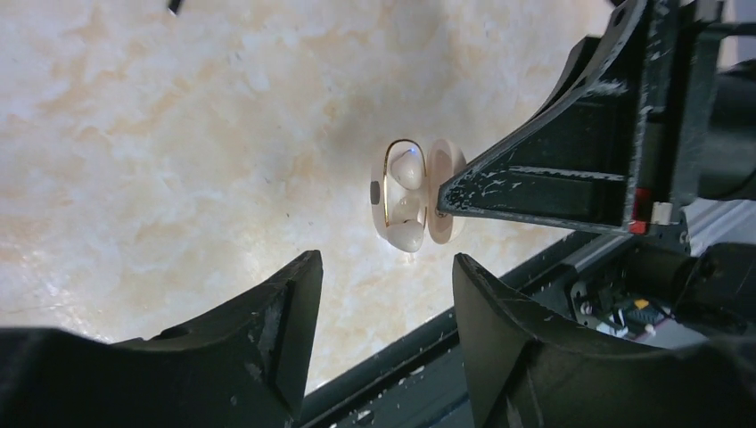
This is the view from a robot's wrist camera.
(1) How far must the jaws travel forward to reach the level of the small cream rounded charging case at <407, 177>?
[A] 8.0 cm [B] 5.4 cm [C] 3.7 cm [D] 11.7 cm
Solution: [B]
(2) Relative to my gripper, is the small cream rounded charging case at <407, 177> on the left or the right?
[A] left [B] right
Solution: [B]
